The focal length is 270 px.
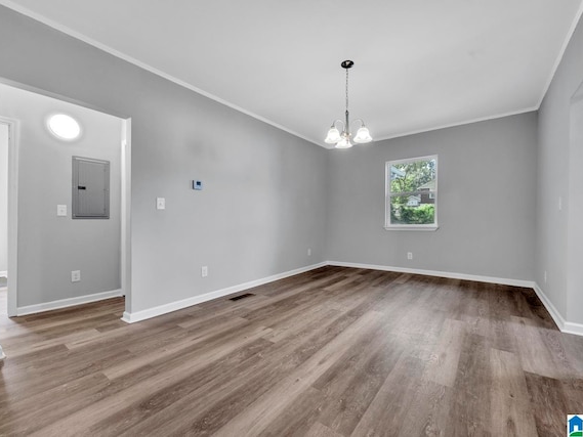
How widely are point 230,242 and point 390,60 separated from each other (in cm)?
292

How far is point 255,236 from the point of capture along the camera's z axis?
4221 mm

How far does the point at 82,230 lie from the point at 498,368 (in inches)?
174

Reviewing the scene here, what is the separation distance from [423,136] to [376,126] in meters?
0.96

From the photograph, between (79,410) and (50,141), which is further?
(50,141)

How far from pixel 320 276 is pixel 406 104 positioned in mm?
3068

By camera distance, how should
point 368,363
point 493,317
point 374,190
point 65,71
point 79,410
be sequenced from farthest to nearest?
1. point 374,190
2. point 493,317
3. point 65,71
4. point 368,363
5. point 79,410

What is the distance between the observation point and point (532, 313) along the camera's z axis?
2818 mm

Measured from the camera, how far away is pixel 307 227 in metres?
5.40

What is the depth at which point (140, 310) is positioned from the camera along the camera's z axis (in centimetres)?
279

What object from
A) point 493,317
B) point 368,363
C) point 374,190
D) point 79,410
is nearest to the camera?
point 79,410

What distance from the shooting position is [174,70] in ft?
9.56

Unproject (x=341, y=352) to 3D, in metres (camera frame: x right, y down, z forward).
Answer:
(0.40, 1.06, 2.08)

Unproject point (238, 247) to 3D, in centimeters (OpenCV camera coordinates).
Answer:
(-78, 42, 391)

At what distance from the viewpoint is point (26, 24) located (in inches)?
83.2

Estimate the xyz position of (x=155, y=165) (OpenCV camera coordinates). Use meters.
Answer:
(-1.48, -0.58, 2.92)

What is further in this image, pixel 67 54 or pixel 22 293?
pixel 22 293

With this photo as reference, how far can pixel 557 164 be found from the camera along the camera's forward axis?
2.68m

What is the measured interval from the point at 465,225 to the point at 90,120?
572 cm

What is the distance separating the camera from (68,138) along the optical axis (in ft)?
10.6

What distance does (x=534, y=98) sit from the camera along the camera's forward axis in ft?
11.6

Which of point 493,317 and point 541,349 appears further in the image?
point 493,317

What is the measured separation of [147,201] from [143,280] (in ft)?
2.76
